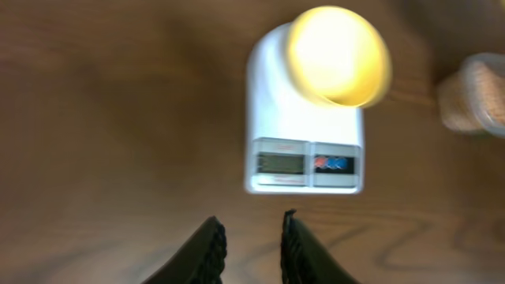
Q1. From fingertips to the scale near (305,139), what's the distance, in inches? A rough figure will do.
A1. 9 in

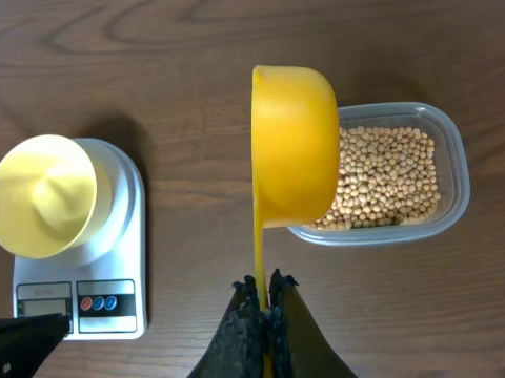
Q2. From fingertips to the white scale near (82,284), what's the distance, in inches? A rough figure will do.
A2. 13 in

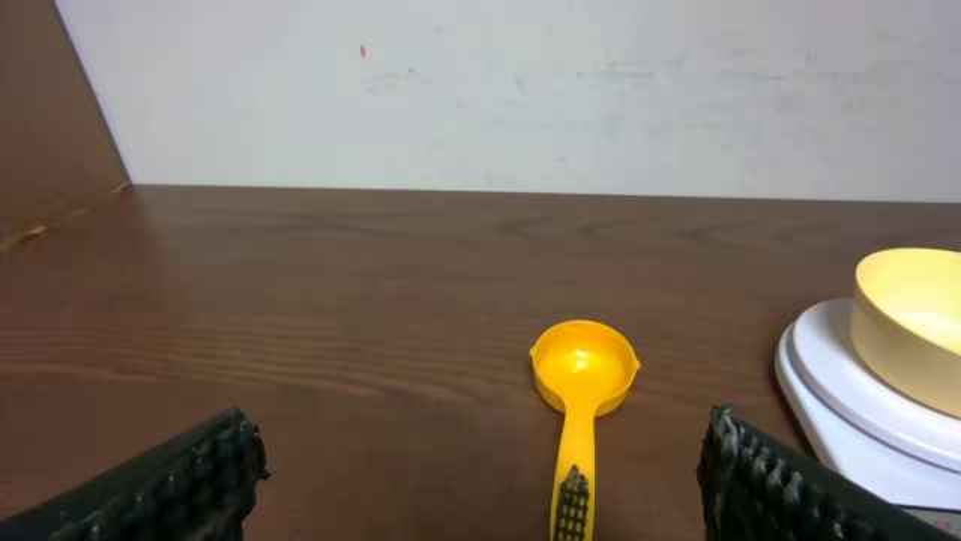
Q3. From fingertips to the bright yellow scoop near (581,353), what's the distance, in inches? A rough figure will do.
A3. 10 in

